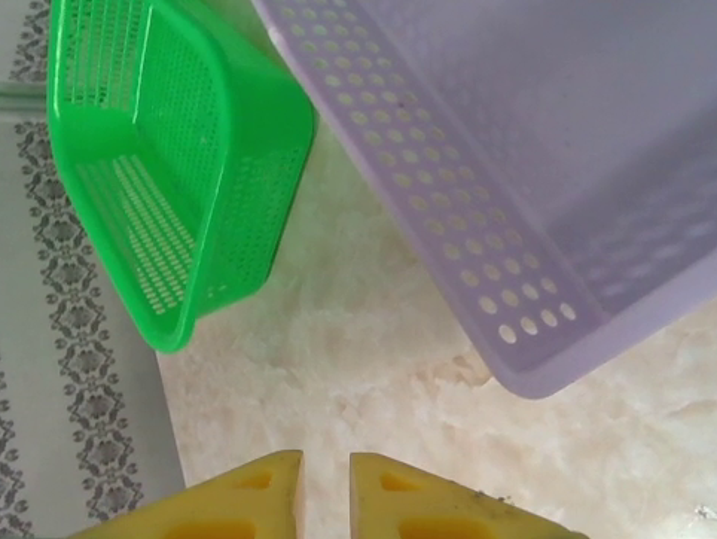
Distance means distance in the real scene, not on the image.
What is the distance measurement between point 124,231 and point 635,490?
1.592 ft

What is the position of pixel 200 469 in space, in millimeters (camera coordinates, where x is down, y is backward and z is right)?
(236, -684, -188)

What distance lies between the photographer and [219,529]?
0.072m

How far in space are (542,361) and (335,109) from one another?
0.520ft

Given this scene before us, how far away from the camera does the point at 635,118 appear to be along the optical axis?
0.264 m

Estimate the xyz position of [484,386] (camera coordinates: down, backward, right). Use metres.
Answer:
(0.069, -0.350, 0.073)

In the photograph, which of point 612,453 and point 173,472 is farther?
point 173,472

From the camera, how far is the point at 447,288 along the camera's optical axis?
0.833 ft

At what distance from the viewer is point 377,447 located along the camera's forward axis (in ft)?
1.421

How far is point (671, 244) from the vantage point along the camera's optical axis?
0.854 feet

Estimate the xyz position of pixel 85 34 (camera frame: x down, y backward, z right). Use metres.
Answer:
(-0.246, -0.590, -0.286)

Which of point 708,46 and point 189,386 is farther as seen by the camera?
point 189,386

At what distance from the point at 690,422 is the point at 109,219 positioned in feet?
1.712

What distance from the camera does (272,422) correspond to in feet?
1.772

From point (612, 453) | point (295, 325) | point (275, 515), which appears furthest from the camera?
point (295, 325)

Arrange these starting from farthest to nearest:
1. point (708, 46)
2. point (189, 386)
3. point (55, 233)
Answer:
point (55, 233), point (189, 386), point (708, 46)

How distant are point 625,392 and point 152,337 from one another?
36.0cm

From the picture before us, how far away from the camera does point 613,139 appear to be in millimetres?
272

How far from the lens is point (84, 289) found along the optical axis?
0.768m

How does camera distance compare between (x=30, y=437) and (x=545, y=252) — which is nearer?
(x=545, y=252)

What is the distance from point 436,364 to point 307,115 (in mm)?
198

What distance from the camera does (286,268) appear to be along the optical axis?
49.1cm

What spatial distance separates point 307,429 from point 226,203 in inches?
8.66
